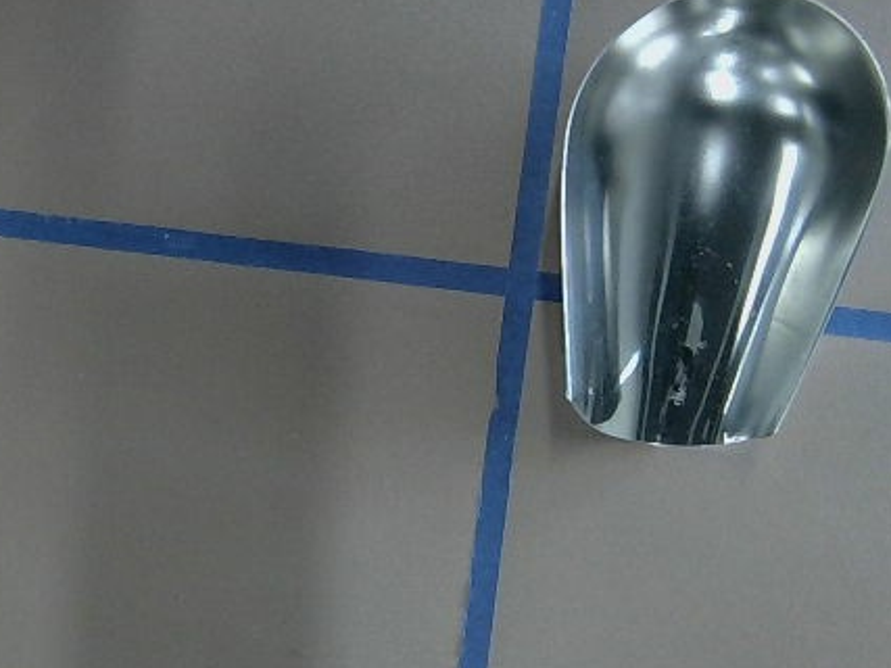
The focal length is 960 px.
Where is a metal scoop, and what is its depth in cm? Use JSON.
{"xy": [723, 222], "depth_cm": 30.1}
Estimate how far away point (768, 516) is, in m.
0.33
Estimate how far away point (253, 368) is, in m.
0.34
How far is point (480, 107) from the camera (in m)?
0.34
